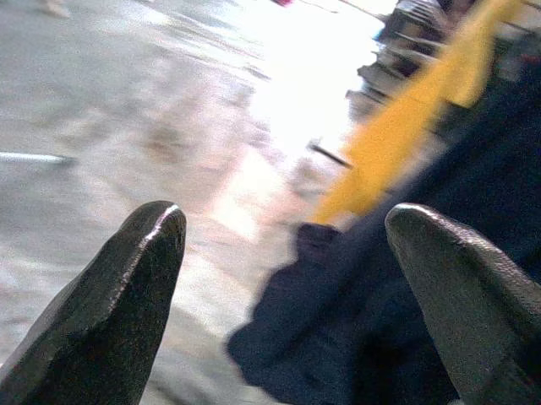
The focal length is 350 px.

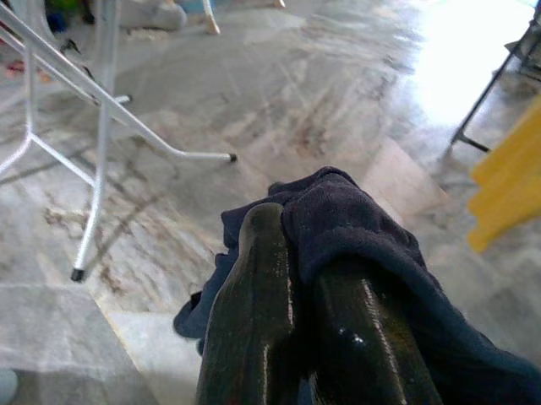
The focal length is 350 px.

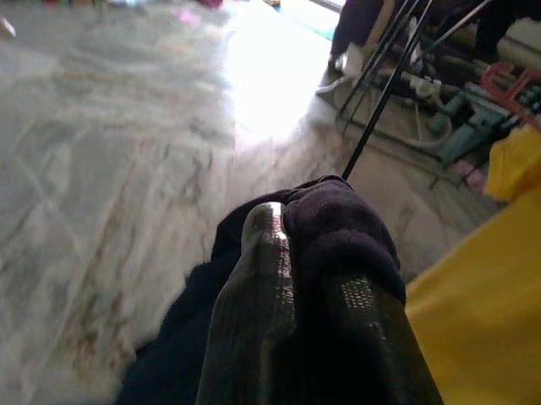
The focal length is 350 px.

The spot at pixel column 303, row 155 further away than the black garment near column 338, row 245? Yes.
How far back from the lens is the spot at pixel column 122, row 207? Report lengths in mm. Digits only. 906
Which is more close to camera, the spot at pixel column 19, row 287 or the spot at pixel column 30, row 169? spot at pixel column 19, row 287
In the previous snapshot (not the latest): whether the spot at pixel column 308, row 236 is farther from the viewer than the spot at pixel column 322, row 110 No.
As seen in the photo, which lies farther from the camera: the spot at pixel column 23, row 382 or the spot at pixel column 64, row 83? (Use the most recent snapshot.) spot at pixel column 64, row 83
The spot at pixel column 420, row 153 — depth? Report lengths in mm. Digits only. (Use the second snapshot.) 1234
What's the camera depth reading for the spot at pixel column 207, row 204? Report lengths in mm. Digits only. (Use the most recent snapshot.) 1000
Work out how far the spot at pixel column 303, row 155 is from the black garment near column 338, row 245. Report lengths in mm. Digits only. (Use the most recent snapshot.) 1253
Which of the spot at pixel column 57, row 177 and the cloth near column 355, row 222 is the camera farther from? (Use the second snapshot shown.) spot at pixel column 57, row 177
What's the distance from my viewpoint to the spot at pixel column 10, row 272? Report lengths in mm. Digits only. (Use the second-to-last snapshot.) 861
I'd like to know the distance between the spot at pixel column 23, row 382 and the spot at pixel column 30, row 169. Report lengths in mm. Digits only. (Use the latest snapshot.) 530
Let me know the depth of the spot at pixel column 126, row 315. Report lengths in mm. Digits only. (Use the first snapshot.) 62
